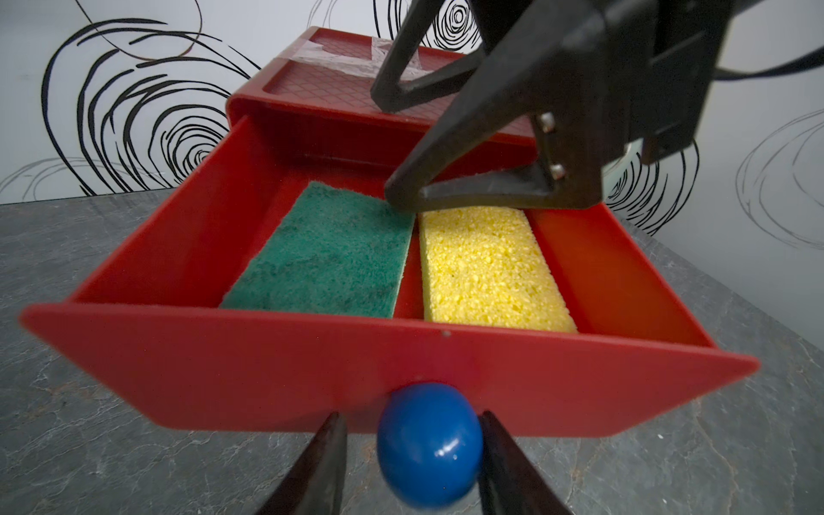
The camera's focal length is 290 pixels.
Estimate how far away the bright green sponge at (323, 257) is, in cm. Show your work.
Physical size ≈ 6.7 cm
Opposite edges: (266, 244), (401, 276)
Size in pixels = √((401 - 266)² + (276 - 244)²) = 139 px
Depth = focal length · physical size / size in pixels = 290 · 6.7 / 139 = 14.0 cm
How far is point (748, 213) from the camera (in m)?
0.480
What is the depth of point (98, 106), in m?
0.382
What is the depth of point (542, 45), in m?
0.067
